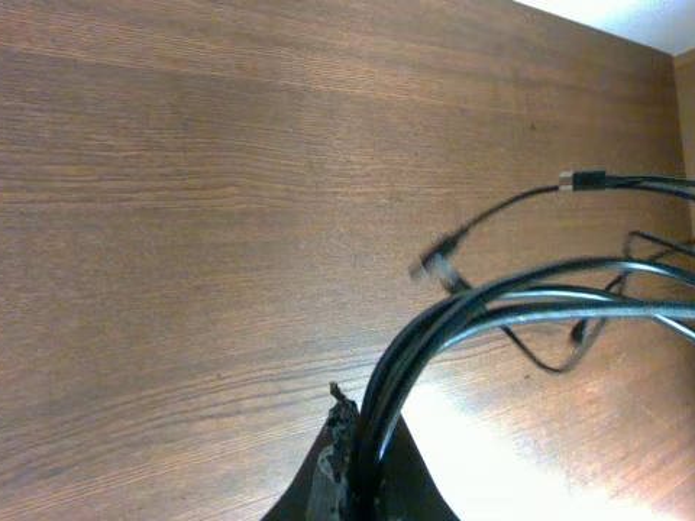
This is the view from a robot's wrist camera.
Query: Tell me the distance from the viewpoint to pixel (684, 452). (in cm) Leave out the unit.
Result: 72.6
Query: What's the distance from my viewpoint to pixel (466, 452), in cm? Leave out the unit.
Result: 49.1
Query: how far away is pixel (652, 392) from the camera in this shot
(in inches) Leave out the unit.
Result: 27.0
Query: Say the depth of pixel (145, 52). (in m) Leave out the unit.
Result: 0.359
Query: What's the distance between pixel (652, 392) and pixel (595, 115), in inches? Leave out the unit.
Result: 16.8
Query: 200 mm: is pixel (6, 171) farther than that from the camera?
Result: yep
